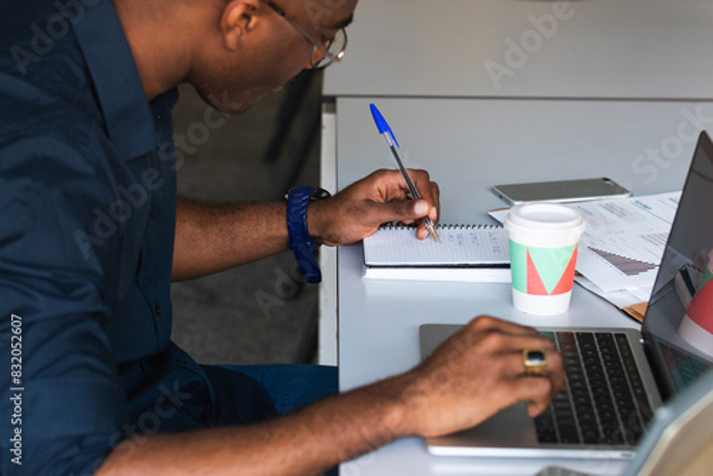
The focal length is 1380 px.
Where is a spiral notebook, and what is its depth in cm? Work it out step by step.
Position in the image: (438, 255)
Endpoints: (364, 254), (508, 254)
Span in the image = 508 - 364 = 144 px
Actual span ~ 14.9 cm
Distance from the camera = focal length * actual span / span in the image = 1380 * 14.9 / 144 = 142.8 cm
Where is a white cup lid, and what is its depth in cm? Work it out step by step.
Position in the image: (544, 217)
Endpoints: (506, 217), (583, 220)
Span in the image = sqrt((583 - 506)**2 + (220 - 217)**2) = 77 px
Actual span ~ 7.3 cm
Distance from the camera = focal length * actual span / span in the image = 1380 * 7.3 / 77 = 130.8 cm
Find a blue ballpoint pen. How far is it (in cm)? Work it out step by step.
Position in the image: (397, 158)
Endpoints: (372, 104), (437, 240)
Span in the image = sqrt((437 - 372)**2 + (240 - 104)**2) = 151 px
Actual span ~ 16.5 cm
Distance from the camera = focal length * actual span / span in the image = 1380 * 16.5 / 151 = 150.8 cm
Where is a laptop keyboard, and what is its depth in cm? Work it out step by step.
Position in the image: (596, 392)
Endpoints: (592, 443), (599, 332)
Span in the image = sqrt((599 - 592)**2 + (443 - 332)**2) = 111 px
Actual span ~ 9.7 cm
Distance from the camera = focal length * actual span / span in the image = 1380 * 9.7 / 111 = 120.6 cm
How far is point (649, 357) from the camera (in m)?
1.258
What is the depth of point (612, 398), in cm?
119.3
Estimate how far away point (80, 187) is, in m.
1.123
